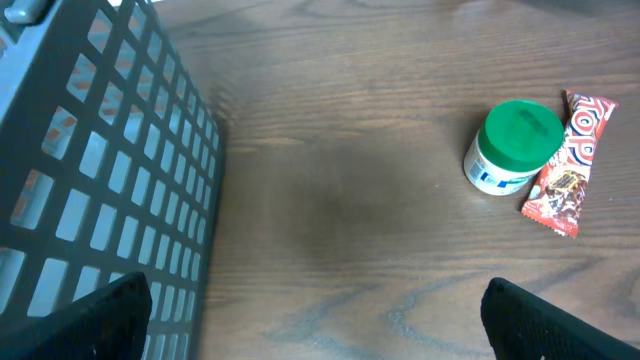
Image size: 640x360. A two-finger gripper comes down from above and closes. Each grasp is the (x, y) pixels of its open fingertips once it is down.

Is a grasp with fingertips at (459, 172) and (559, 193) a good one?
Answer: No

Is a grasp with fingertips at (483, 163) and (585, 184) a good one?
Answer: No

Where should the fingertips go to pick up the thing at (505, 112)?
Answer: [[471, 123], [554, 171]]

